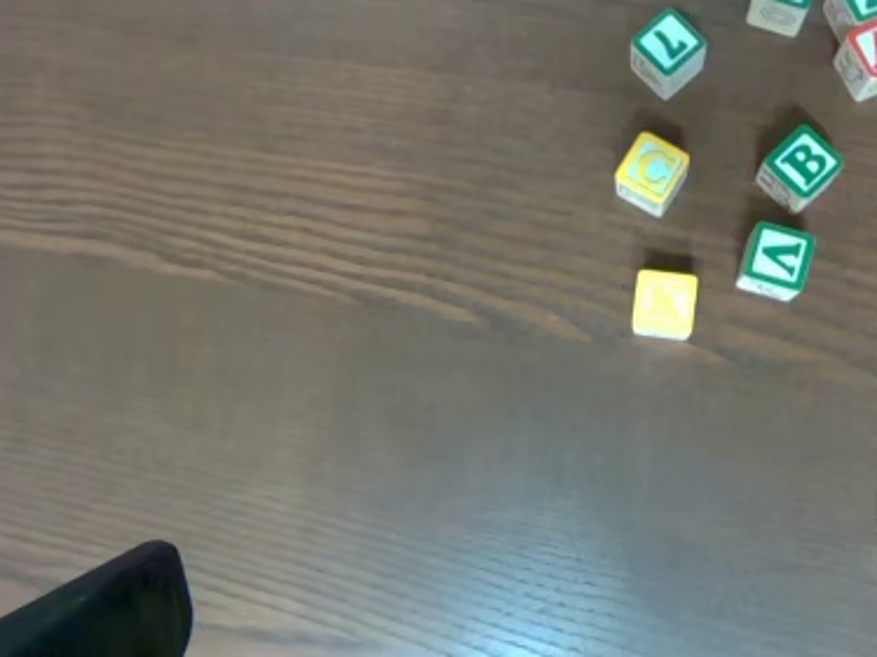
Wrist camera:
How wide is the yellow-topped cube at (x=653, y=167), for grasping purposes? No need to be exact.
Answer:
3 cm
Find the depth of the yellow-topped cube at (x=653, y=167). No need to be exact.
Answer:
40 cm
